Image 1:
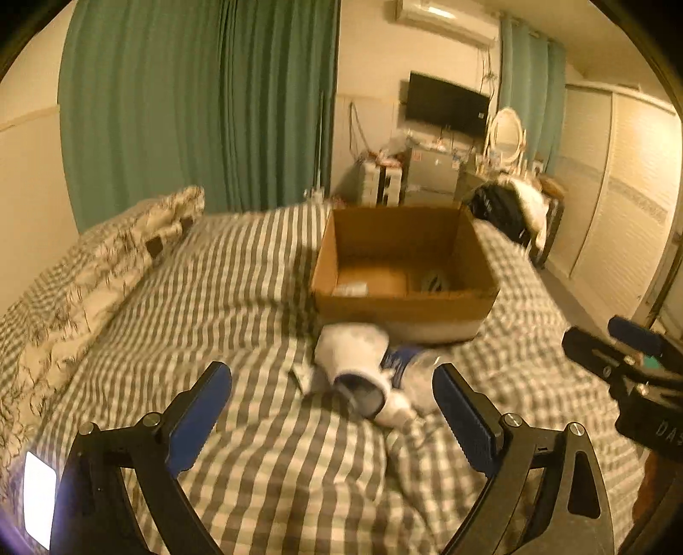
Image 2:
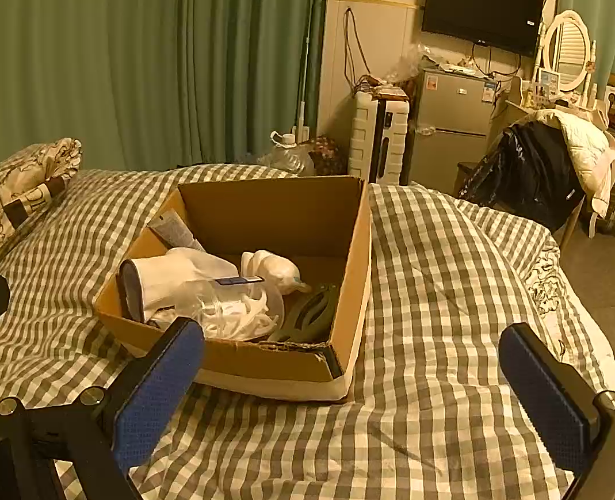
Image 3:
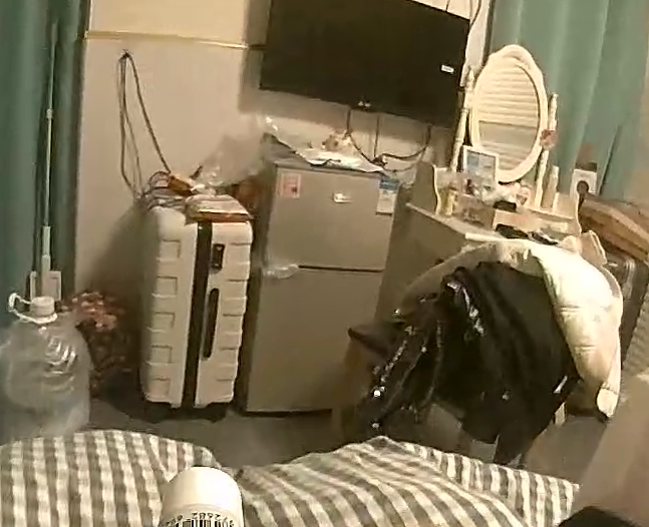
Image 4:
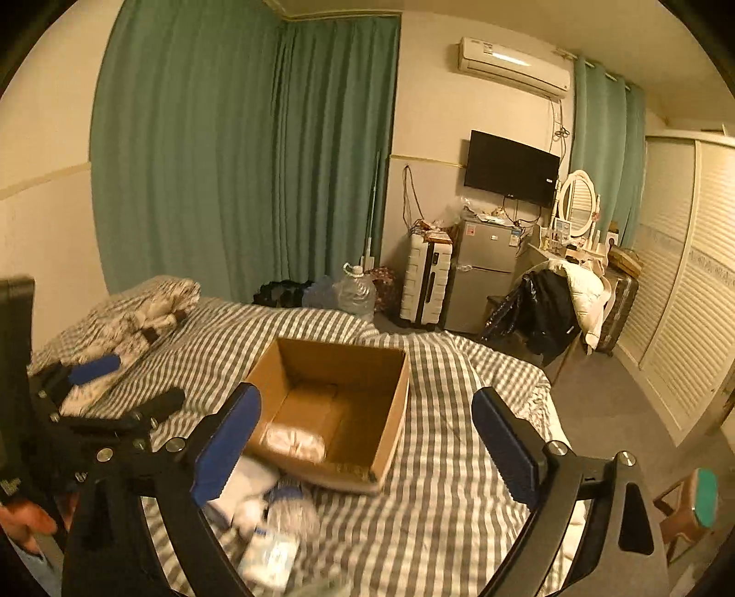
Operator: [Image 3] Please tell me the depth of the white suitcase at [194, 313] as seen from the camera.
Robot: Around 166.4 cm.
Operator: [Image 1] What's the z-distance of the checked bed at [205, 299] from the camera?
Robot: 36.8 cm from the camera.
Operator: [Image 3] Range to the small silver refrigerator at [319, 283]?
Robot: Approximately 183.0 cm.
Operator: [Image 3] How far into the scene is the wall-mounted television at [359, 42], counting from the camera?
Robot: Estimated at 198.3 cm.
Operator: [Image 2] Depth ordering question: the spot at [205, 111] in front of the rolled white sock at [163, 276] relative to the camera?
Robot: no
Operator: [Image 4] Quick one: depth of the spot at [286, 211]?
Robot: Somewhere near 213.5 cm.
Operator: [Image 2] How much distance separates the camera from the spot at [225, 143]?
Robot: The camera is 221.1 cm from the spot at [225, 143].
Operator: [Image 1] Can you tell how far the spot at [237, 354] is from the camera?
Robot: About 26.3 cm from the camera.
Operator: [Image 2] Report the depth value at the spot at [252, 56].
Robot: It's about 188.0 cm away.
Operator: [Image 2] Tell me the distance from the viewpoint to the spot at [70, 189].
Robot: About 58.7 cm from the camera.
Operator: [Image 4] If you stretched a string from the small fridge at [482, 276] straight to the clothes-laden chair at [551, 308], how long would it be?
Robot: 77.9 cm or so.
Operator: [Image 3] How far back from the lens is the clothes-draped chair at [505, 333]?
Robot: Roughly 117.2 cm from the viewpoint.
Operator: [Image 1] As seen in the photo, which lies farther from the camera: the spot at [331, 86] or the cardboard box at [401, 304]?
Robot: The spot at [331, 86] is the more distant one.
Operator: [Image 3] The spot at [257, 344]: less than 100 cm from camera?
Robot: no
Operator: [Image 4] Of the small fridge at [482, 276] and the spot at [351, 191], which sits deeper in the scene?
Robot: Probably the spot at [351, 191].
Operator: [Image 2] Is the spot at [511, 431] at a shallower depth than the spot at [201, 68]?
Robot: yes
